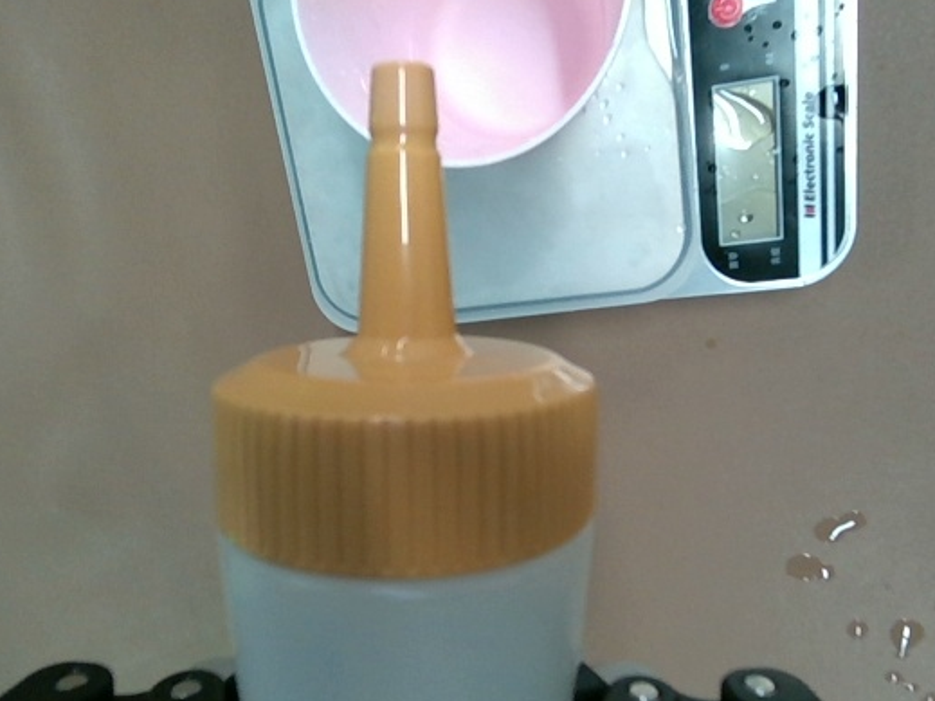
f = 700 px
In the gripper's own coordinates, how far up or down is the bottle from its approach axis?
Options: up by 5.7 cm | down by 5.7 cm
up by 5.7 cm
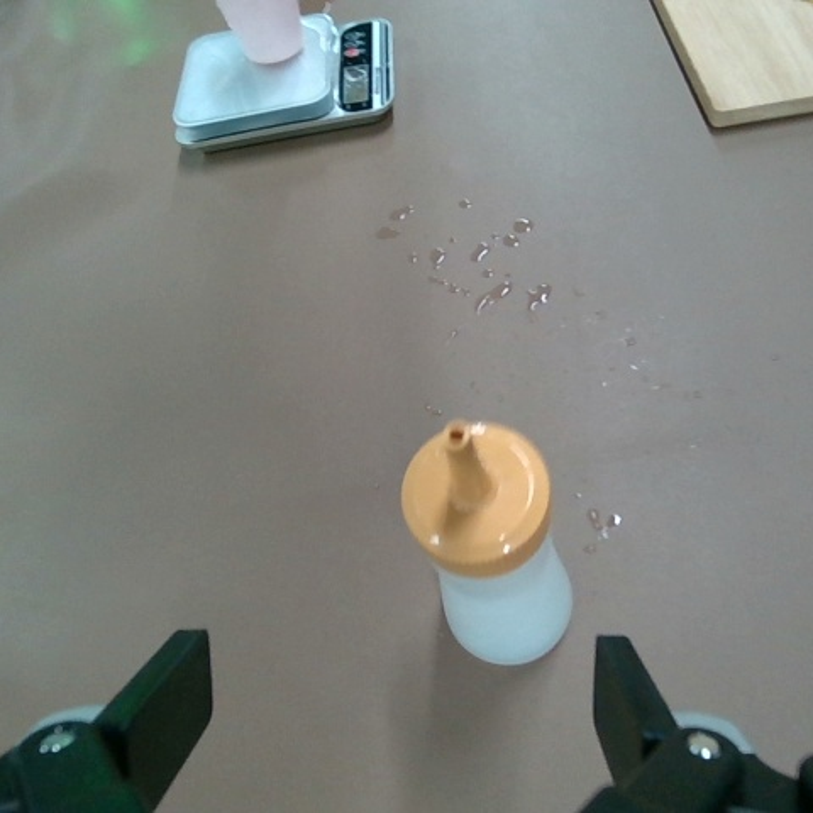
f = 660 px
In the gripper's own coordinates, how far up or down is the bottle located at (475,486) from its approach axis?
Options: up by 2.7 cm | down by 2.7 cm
up by 2.7 cm
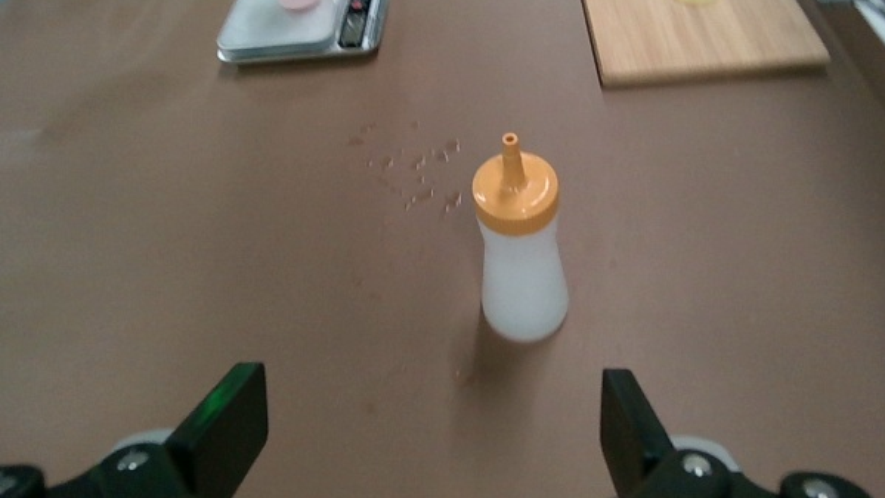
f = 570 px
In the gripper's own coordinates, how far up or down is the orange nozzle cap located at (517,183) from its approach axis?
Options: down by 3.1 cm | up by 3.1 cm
up by 3.1 cm
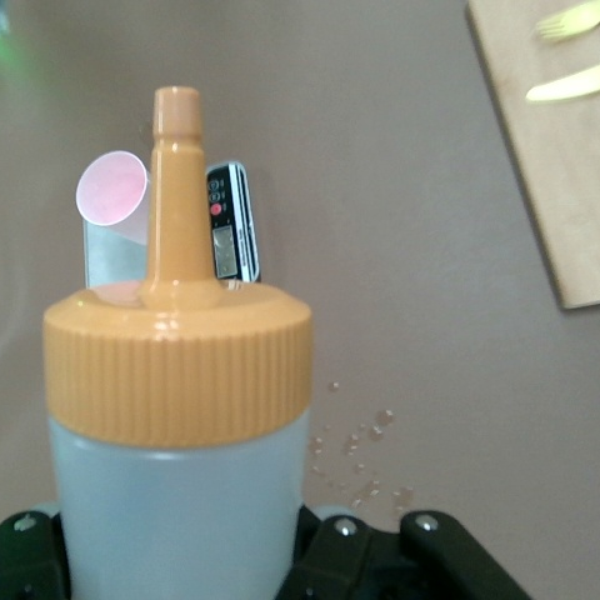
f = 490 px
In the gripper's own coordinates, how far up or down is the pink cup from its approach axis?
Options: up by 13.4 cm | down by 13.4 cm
up by 13.4 cm
